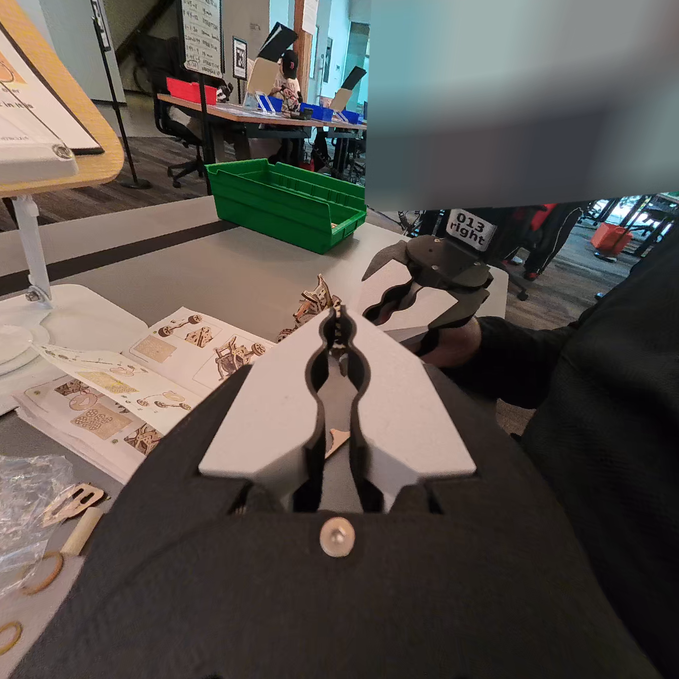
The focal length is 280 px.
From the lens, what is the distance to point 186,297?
401 millimetres

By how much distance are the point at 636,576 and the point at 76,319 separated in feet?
1.676

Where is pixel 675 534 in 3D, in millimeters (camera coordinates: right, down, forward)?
(160, 93, 136)

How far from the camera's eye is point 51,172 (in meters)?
0.233

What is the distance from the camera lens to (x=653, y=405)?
0.544 ft

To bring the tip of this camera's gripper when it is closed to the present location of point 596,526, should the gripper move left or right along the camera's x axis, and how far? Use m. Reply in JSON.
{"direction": "right", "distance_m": 0.150}

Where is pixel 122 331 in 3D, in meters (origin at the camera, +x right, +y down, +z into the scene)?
(-0.250, -0.009, 0.328)

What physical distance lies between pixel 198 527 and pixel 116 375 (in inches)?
9.68

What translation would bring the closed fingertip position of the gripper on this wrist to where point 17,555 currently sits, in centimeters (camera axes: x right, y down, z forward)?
(-19.8, 14.9, 2.4)

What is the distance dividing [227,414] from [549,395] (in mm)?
270

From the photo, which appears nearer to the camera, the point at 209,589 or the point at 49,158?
the point at 209,589

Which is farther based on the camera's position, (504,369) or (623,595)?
(504,369)

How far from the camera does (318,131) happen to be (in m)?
3.233

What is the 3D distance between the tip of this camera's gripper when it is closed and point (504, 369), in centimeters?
25.4

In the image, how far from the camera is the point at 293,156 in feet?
10.250

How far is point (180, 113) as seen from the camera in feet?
7.865

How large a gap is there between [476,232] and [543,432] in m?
0.168

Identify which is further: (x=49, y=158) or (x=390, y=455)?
(x=49, y=158)

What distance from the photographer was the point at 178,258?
476mm

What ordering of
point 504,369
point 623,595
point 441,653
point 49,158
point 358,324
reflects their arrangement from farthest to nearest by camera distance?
point 504,369 → point 49,158 → point 623,595 → point 358,324 → point 441,653

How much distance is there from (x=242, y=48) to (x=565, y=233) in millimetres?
3506

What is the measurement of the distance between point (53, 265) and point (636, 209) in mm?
5508

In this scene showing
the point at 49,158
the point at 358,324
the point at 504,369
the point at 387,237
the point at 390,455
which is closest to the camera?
the point at 390,455

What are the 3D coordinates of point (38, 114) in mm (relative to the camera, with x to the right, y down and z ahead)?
(-251, -187, 237)

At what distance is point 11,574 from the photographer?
0.169m

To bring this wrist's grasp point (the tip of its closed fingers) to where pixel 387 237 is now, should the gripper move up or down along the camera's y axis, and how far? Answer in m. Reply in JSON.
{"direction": "up", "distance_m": 0.249}

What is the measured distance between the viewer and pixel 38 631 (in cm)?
15.6
